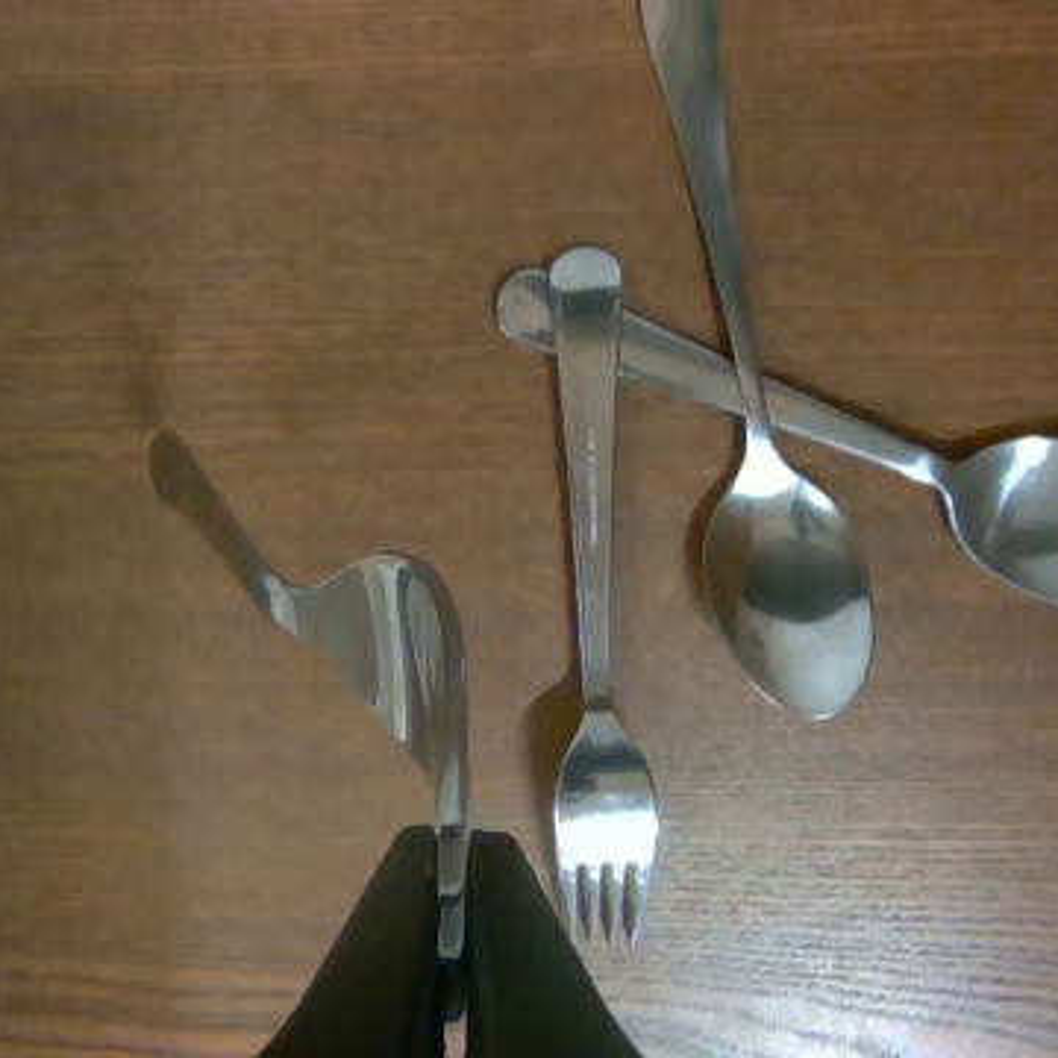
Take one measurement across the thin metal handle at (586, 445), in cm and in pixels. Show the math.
True size ~ 12.1 cm
Edges: (586, 248), (586, 709)
Size in the image = 709 - 248 = 461 px
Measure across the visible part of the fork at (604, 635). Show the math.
True size ~ 18.5 cm
Edges: (600, 251), (608, 938)
Size in the image = sqrt((608 - 600)**2 + (938 - 251)**2) = 687 px
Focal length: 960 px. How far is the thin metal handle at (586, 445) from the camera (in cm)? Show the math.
Distance = focal length * true size / size in the image = 960 * 12.1 / 461 = 25.2 cm
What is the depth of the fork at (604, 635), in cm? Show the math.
Distance = focal length * true size / size in the image = 960 * 18.5 / 687 = 25.9 cm
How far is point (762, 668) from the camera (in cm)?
23.5
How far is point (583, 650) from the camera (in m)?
0.25
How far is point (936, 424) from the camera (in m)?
0.25
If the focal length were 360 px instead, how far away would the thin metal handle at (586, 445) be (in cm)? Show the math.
Distance = focal length * true size / size in the image = 360 * 12.1 / 461 = 9.4 cm
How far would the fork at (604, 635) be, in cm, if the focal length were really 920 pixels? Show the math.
Distance = focal length * true size / size in the image = 920 * 18.5 / 687 = 24.8 cm
